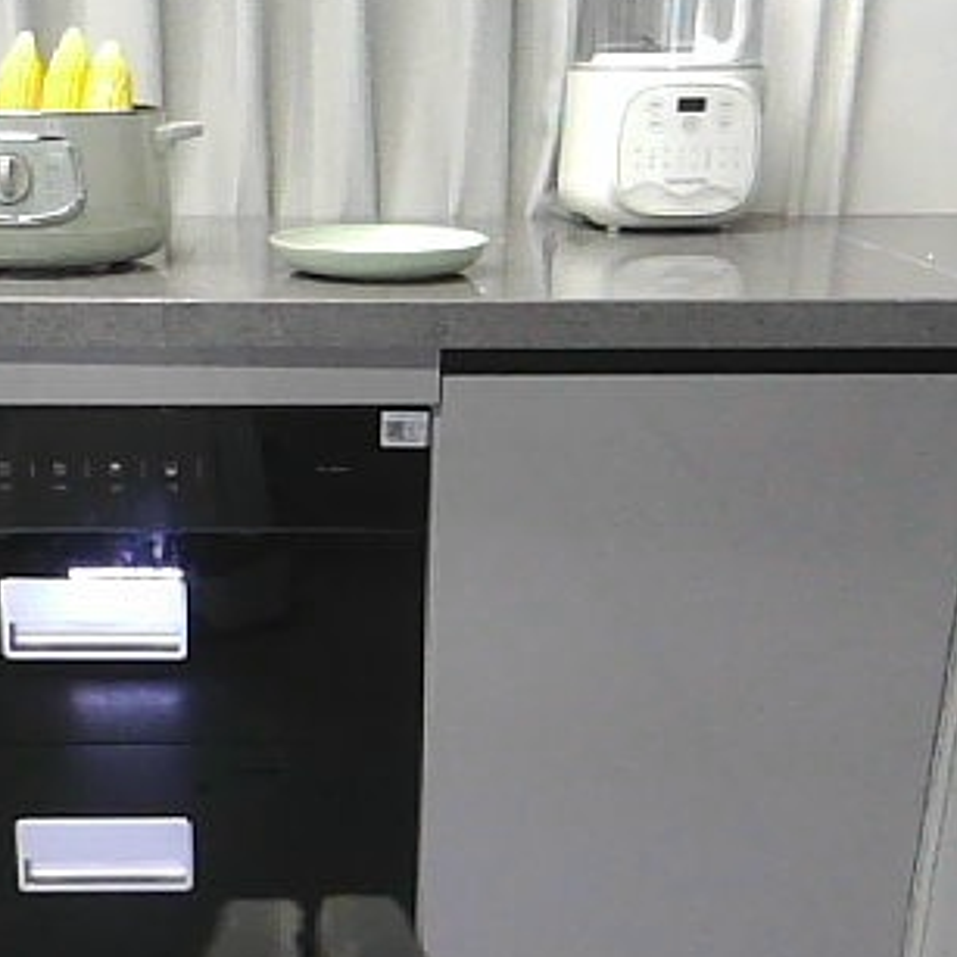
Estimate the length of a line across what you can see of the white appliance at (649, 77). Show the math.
Real size ≈ 20.0 cm
Endpoints: (568, 77), (762, 77)
Size in pixels = 762 − 568 = 194 px
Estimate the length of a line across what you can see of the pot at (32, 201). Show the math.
Real size ≈ 12.7 cm
Endpoints: (32, 113), (32, 269)
Size in pixels = 269 − 113 = 156 px
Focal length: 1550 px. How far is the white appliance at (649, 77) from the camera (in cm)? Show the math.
Depth = focal length × real size / size in pixels = 1550 × 20.0 / 194 = 159.8 cm
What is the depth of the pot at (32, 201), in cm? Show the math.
Depth = focal length × real size / size in pixels = 1550 × 12.7 / 156 = 126.2 cm
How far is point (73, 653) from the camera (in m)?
1.384
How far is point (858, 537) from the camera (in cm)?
133.4
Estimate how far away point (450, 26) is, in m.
1.785
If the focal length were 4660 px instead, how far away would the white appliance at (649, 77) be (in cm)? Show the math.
Depth = focal length × real size / size in pixels = 4660 × 20.0 / 194 = 480.4 cm
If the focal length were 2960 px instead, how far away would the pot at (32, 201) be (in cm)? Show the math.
Depth = focal length × real size / size in pixels = 2960 × 12.7 / 156 = 241.0 cm
